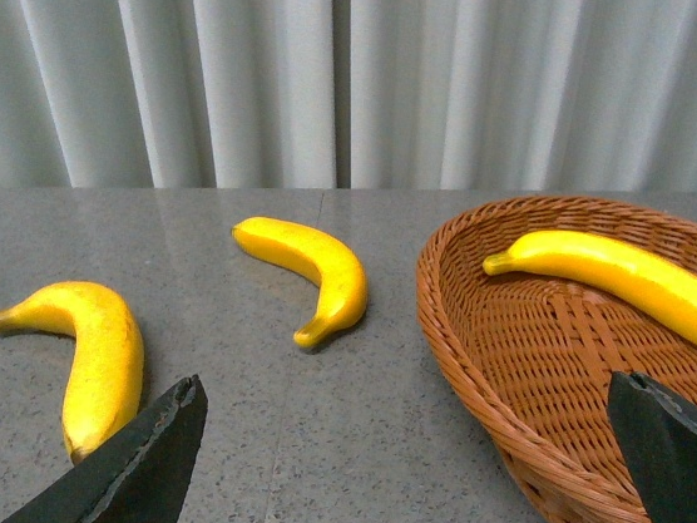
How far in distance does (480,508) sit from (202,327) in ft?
0.77

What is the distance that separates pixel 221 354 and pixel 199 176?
395mm

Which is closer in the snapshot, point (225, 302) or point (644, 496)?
point (644, 496)

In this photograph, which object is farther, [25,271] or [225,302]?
[25,271]

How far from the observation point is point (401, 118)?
644mm

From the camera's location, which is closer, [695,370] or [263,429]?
[263,429]

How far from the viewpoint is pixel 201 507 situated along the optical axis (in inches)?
9.75

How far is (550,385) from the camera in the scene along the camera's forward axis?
305 millimetres

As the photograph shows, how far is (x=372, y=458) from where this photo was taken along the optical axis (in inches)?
10.75

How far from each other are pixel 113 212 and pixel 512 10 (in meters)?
0.52

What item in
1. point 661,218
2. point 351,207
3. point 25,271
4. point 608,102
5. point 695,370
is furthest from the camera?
point 608,102

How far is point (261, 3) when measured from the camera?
582 mm

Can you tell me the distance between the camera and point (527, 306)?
37.9 cm

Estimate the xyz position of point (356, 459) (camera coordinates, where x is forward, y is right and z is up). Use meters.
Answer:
(0.272, 0.004, -0.109)

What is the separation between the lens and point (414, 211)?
22.94 inches

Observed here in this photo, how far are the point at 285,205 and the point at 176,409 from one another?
0.52 meters

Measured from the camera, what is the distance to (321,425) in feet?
0.97

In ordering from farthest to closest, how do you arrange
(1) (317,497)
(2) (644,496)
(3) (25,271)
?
(3) (25,271) > (1) (317,497) > (2) (644,496)

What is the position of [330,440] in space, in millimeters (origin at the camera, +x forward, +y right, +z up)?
(284, -10, -103)

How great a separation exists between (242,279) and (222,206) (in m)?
0.18

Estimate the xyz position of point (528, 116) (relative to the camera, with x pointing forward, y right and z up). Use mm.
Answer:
(639, 230, 186)

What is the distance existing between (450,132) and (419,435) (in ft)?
1.46

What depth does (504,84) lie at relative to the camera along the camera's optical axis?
624 mm
